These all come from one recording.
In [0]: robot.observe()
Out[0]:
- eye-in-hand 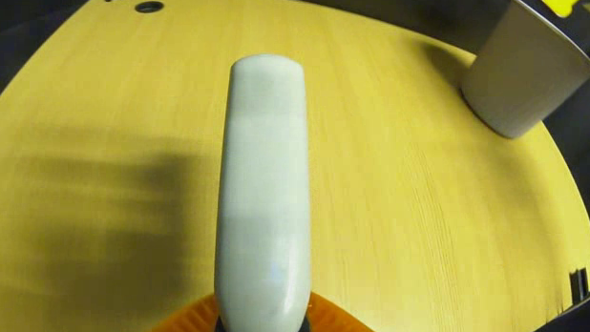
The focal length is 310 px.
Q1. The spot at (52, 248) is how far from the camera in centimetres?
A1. 20.2

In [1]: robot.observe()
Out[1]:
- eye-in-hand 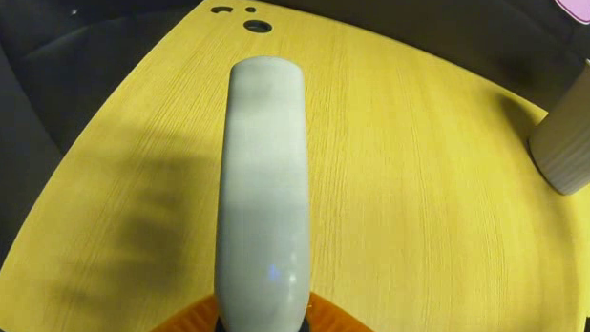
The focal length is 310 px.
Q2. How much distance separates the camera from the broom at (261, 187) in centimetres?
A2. 12.1

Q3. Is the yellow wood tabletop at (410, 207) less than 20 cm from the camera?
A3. No.

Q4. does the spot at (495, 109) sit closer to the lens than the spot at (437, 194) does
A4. No.

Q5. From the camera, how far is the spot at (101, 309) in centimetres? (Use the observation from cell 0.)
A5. 19.0

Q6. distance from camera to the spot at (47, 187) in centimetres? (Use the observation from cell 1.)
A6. 25.5

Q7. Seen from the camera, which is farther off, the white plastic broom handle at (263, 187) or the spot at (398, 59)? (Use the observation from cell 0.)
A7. spot at (398, 59)

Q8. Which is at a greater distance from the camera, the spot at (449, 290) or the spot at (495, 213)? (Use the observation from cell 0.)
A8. spot at (495, 213)

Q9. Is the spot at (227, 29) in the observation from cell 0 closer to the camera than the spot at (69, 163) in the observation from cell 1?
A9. No.

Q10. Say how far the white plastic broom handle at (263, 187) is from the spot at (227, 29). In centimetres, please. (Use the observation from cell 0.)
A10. 47.3

